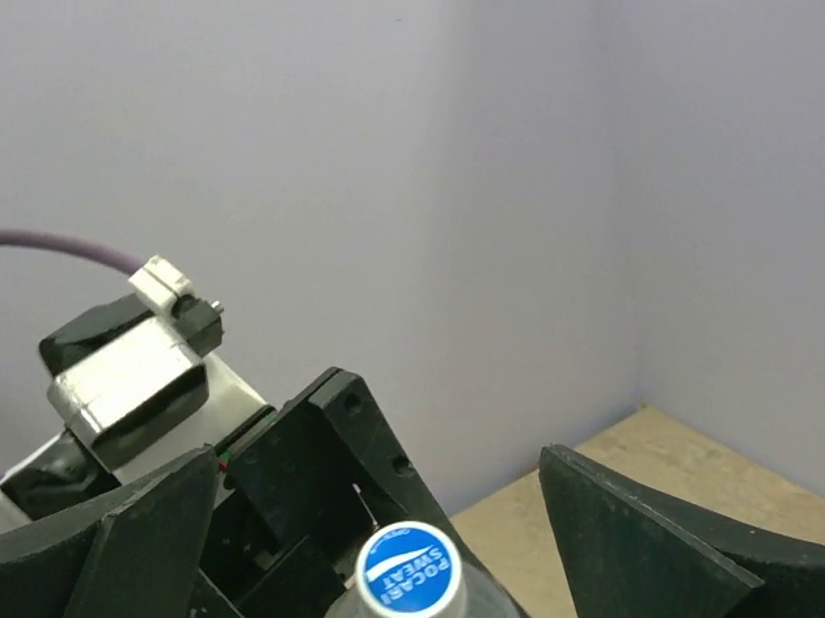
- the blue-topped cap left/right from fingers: Right 8 millimetres
